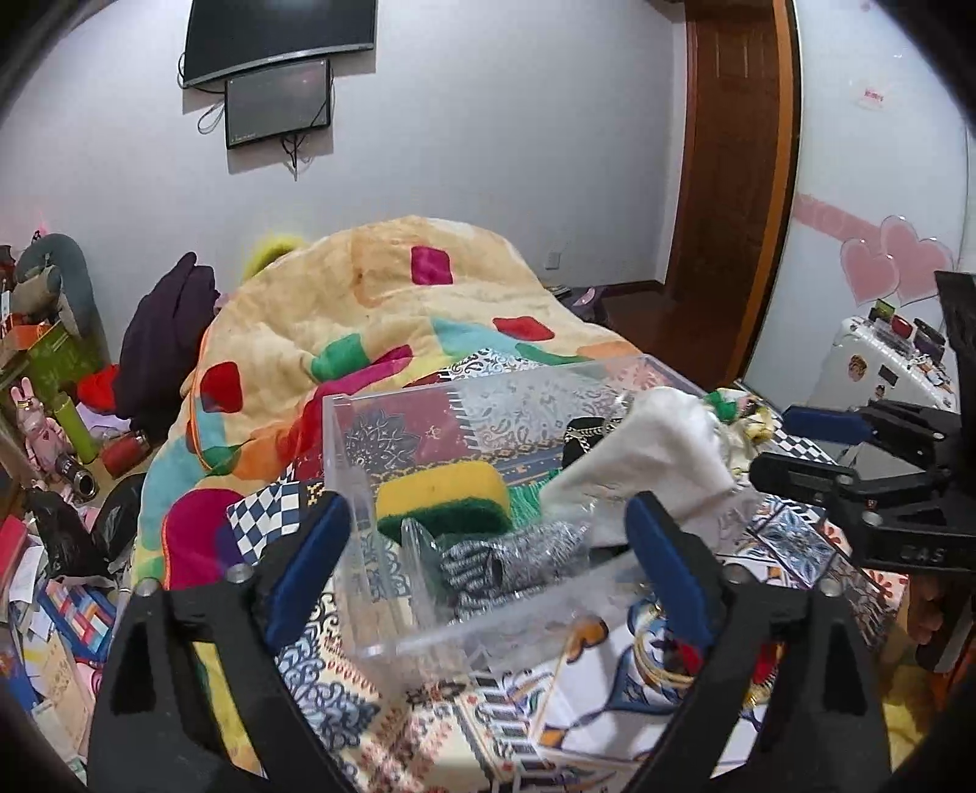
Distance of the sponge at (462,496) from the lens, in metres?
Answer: ~0.168 m
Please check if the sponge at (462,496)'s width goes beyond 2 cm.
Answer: yes
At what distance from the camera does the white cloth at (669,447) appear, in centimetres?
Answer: ~15.3 cm
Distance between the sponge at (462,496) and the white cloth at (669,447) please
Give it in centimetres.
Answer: ~9.7 cm
